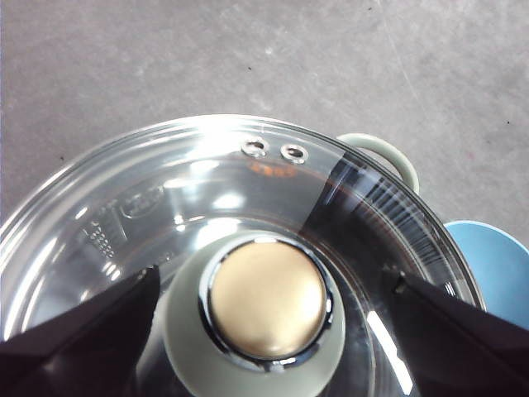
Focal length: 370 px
**Question:** Suppose the steamer side handle and a cup placed at the exact middle of the image trade positions. Which way does the steamer side handle travel, right or left?
**Answer:** left

**Question:** If tape were laid horizontally from the left edge of the picture, which would it reach only using more tape, the steamer side handle or the round knob?
**Answer:** the steamer side handle

**Question:** Which side edge of the image, right or left, would the plate at (497, 256) reach first if pushed sideways along the shortest route out?
**Answer:** right

**Question:** To bring the camera into contact with one of the steamer side handle or the round knob, which needs less travel?
**Answer:** the round knob

